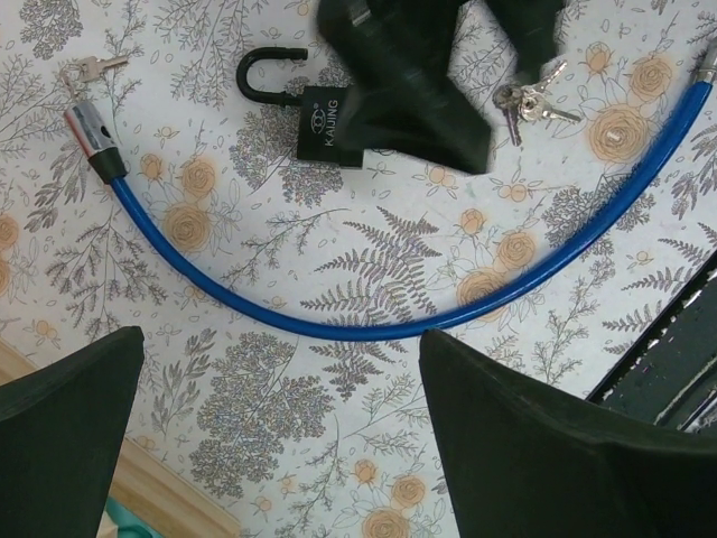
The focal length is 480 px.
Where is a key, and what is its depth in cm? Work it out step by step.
Position in the image: (92, 66)
Endpoints: (80, 70), (124, 64)
Apparent size = sqrt((124 - 80)**2 + (70 - 64)**2) = 44 px
True size ~ 3.5 cm
Distance = focal length * true size / apparent size = 480 * 3.5 / 44 = 38.2 cm
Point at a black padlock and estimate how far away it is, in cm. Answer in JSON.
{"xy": [319, 101], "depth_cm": 33.7}
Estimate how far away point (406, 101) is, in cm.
15.6
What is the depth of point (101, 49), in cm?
37.3
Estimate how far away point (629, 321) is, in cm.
36.0
